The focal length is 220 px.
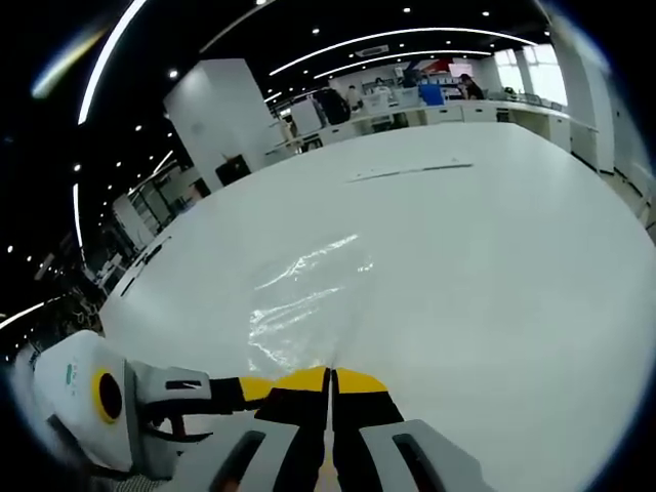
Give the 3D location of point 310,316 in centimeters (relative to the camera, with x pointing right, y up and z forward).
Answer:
(-2.0, -6.1, 22.9)

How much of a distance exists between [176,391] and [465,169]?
21.55 inches

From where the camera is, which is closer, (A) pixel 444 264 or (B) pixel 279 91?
(A) pixel 444 264

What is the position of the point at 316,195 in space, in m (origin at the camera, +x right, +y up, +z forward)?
(-0.030, 0.156, 0.502)

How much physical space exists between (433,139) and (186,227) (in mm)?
1141

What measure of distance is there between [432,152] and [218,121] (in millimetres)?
2554

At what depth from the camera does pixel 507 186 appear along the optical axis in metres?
0.272

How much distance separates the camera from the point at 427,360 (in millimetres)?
148

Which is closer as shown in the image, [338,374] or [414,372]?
[338,374]

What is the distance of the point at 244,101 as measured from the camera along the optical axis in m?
2.041

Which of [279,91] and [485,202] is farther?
[279,91]

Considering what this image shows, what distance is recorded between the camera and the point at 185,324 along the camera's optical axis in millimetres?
301

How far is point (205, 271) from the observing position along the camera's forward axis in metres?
0.418

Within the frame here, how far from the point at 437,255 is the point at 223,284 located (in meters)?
0.333

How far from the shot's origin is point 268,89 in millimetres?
3914

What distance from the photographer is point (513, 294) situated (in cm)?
15.0

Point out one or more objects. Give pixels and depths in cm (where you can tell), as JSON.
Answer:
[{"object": "clear plastic zip bag", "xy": [309, 296]}, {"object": "white table", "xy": [492, 267], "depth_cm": 18.4}]

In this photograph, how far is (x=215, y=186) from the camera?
2.538 m
